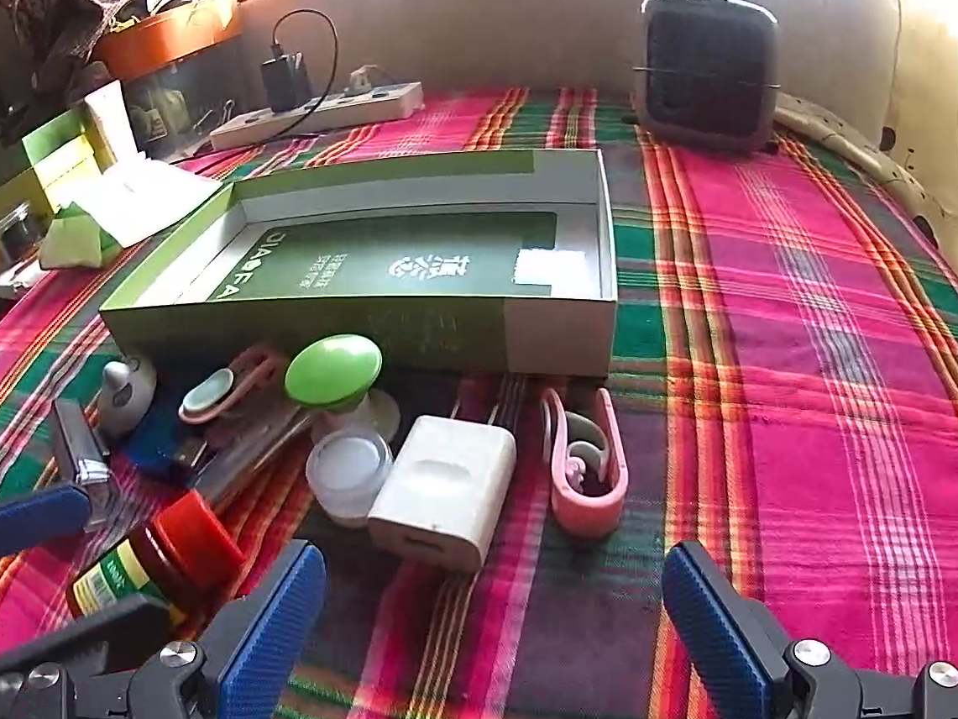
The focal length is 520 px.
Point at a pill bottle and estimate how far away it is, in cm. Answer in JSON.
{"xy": [165, 563], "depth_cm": 12.4}
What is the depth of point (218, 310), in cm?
19.0
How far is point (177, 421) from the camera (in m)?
0.181
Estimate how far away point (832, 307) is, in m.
0.212
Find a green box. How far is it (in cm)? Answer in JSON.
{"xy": [400, 260], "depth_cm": 25.8}
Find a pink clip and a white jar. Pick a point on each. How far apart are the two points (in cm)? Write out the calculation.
Pink clip: at (585, 466), depth ≈ 15.1 cm
White jar: at (350, 474), depth ≈ 15.1 cm
Gap in the image plane ≈ 7.0 cm
Depth gap = 15.1 - 15.1 = 0.0 cm
Distance = sqrt(gap in the image plane^2 + depth gap^2) = sqrt(7.0^2 + 0.0^2) = 7.0 cm
